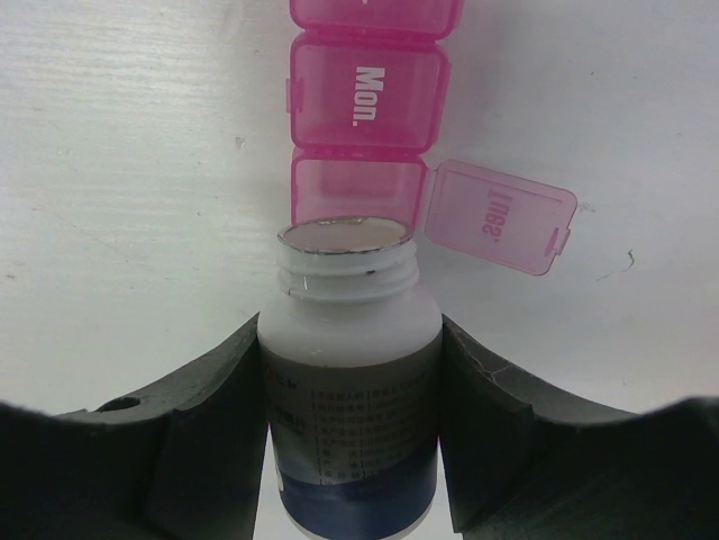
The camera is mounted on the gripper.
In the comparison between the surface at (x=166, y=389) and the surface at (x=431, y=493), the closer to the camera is the surface at (x=166, y=389).
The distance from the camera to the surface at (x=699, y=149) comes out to 14.9cm.
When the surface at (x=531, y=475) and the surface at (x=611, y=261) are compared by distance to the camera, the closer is the surface at (x=531, y=475).
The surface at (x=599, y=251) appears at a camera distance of 17.4cm.
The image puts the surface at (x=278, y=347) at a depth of 10.3cm.
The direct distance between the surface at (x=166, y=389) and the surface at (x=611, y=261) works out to 17.1cm.
